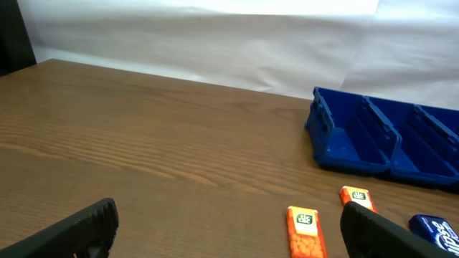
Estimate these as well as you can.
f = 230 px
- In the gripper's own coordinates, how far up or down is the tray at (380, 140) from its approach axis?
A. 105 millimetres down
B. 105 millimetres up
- A
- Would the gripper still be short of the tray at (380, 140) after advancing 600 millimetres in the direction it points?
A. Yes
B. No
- B
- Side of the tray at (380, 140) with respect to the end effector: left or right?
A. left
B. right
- B
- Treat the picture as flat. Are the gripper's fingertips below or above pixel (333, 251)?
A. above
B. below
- A
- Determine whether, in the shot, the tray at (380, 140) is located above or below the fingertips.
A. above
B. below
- A
